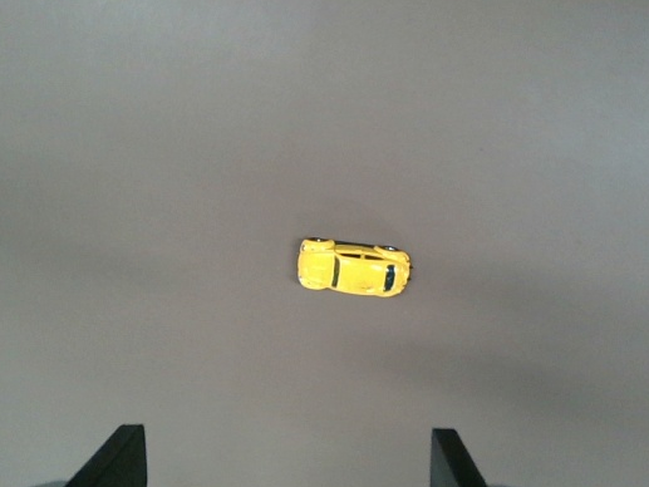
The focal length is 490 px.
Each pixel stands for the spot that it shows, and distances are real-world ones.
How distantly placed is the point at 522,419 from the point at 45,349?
0.508 m

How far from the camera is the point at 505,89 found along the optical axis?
0.425 meters

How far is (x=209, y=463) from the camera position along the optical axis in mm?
531

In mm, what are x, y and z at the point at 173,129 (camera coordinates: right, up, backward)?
(-138, 104, -449)

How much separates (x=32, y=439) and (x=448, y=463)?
576 millimetres

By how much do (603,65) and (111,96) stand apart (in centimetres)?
43.3

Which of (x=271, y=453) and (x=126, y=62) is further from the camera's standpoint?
(x=271, y=453)

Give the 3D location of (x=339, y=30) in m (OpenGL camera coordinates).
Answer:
(0.013, 0.182, -0.421)

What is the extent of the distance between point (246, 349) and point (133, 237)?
0.519 feet

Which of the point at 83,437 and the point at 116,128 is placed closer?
the point at 116,128

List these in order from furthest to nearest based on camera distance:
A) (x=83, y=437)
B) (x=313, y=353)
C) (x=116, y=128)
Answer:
(x=83, y=437) → (x=313, y=353) → (x=116, y=128)

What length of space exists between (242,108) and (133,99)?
0.101 metres

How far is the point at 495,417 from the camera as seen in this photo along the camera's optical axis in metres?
0.497

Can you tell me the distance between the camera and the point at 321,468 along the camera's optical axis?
524 millimetres

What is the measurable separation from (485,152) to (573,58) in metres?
0.104

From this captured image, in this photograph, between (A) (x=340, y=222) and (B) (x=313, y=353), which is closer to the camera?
(A) (x=340, y=222)

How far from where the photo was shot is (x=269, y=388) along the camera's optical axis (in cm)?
50.5

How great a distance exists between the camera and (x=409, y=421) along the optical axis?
504 mm

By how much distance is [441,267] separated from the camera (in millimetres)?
465

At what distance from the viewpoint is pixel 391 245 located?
463 mm

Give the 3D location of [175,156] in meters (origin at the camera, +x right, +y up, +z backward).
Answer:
(-0.139, 0.081, -0.454)

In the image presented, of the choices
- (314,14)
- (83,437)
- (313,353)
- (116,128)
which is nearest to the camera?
(314,14)

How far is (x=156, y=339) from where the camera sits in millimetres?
499
